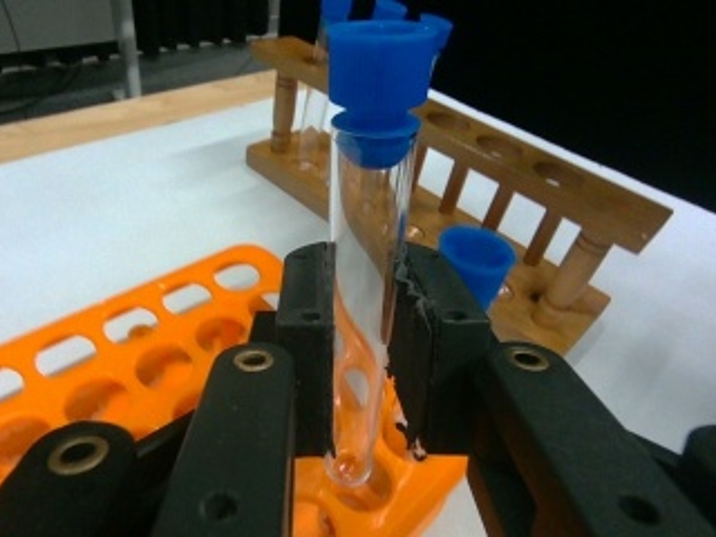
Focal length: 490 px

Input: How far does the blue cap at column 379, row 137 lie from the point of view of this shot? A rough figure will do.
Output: Depth: 62mm.
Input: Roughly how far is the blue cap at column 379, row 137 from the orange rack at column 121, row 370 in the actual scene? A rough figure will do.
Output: They're about 125mm apart.
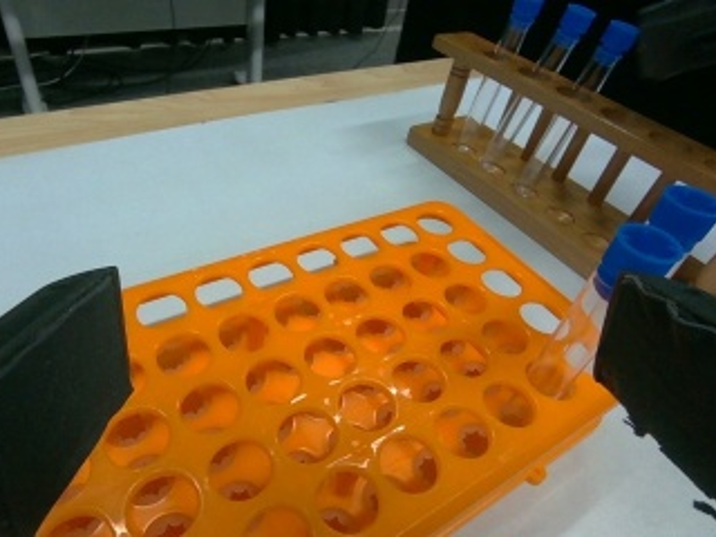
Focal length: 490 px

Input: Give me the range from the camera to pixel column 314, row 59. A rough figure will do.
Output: Approximately 2162mm.
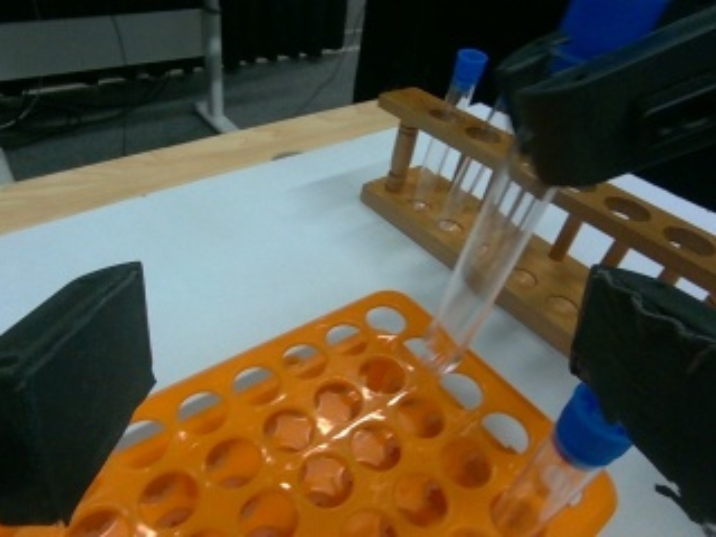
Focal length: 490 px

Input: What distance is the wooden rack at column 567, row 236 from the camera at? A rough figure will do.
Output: About 321mm.
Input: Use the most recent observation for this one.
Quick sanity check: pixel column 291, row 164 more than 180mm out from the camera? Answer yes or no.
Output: yes
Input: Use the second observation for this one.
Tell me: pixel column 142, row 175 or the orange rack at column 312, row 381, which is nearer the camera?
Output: the orange rack at column 312, row 381
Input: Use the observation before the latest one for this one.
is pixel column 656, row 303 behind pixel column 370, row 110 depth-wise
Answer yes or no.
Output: no
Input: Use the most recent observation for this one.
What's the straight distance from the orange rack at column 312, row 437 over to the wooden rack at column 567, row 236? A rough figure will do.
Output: Approximately 225mm.
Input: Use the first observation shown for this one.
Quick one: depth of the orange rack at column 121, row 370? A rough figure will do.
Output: I'd estimate 147mm.
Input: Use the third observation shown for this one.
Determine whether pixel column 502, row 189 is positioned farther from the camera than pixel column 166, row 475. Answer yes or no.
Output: no
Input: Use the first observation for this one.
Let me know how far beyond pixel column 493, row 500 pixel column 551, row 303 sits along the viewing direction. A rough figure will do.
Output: 173mm.
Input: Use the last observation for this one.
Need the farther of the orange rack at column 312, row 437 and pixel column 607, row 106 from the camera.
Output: The orange rack at column 312, row 437 sits farther back.
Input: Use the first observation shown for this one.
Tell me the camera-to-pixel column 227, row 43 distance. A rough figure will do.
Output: It's 2331mm away.
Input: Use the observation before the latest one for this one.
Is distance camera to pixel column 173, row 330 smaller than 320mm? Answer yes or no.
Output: yes
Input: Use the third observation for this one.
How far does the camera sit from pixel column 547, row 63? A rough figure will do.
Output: Roughly 114mm from the viewpoint.
